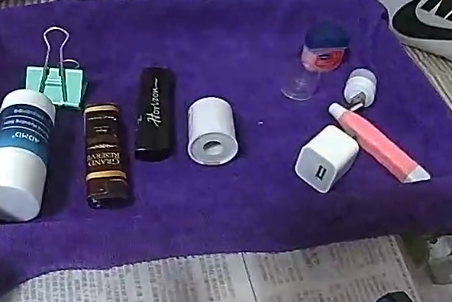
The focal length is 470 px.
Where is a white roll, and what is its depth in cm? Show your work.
Location: (211, 118)
Edges: (213, 97), (213, 165)
Span in the image = 165 - 97 = 68 px
Actual span ~ 4.2 cm
Depth = focal length * actual span / span in the image = 470 * 4.2 / 68 = 29.0 cm
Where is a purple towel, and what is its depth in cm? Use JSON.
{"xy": [223, 45], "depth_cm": 37.1}
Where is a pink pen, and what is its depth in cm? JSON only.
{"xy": [355, 125], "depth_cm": 30.7}
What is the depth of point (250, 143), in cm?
30.6
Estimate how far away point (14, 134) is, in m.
0.25
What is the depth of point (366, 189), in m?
0.24
